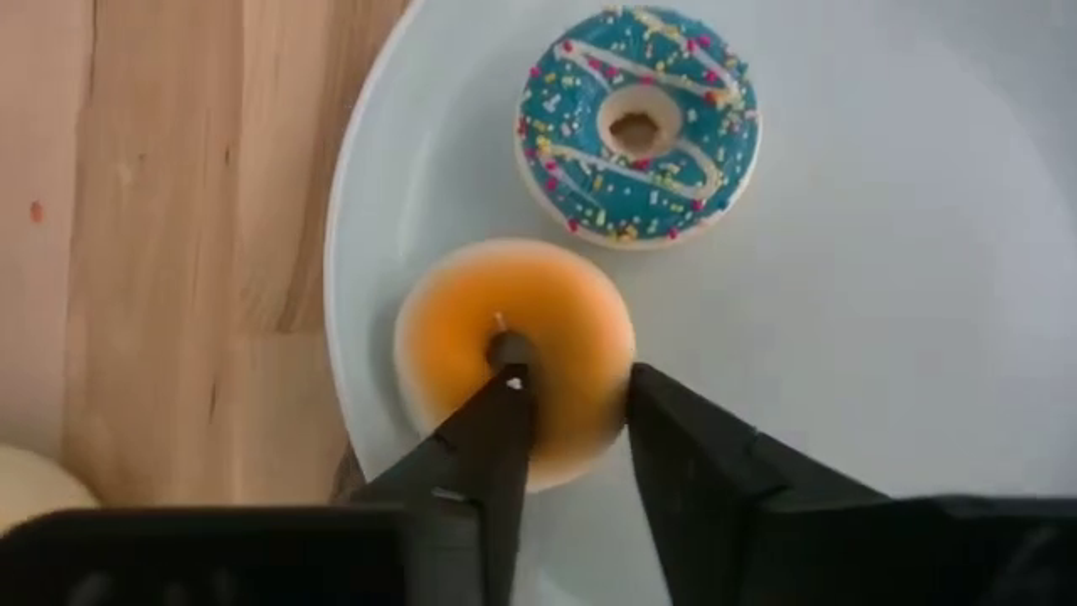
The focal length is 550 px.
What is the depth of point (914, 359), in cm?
11.2
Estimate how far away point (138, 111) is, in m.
0.13
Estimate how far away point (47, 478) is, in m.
0.11
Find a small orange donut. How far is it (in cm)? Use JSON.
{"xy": [510, 285], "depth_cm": 10.1}
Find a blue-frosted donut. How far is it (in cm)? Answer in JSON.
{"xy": [641, 64], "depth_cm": 10.1}
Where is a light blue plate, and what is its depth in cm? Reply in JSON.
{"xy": [862, 312], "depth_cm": 11.4}
